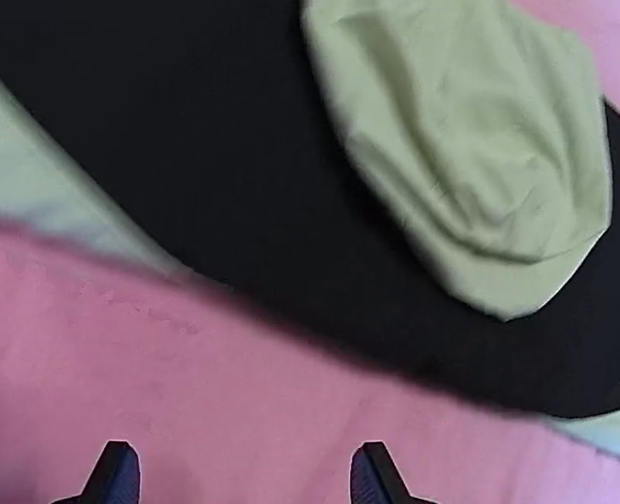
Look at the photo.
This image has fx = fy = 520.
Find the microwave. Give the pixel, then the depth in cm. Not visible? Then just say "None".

None

